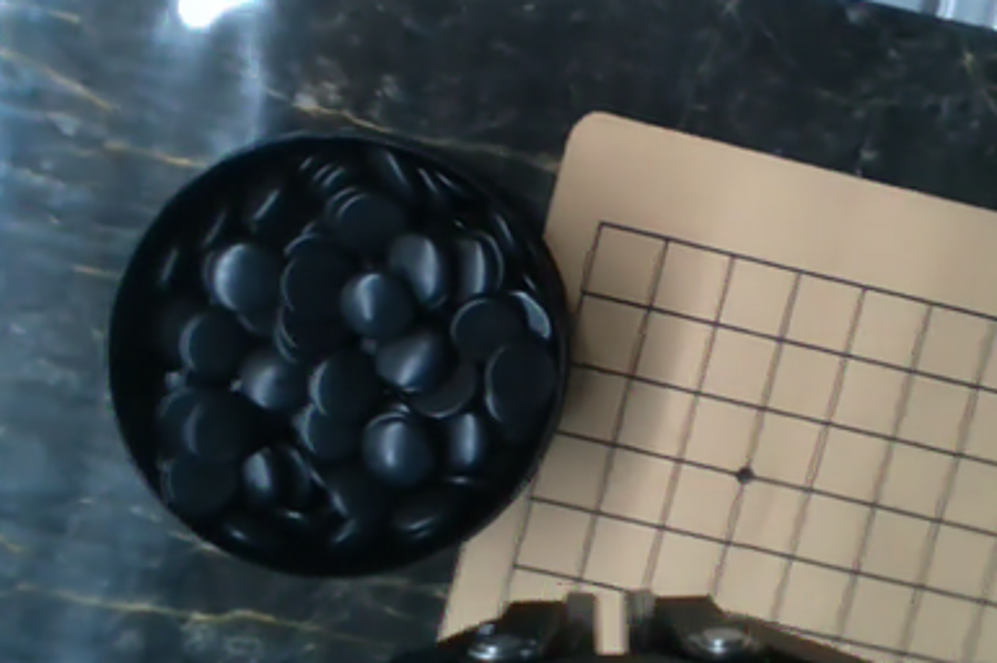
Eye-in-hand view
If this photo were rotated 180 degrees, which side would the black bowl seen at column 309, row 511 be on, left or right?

Right.

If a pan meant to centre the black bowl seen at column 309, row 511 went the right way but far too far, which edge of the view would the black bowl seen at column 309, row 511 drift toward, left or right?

Right.

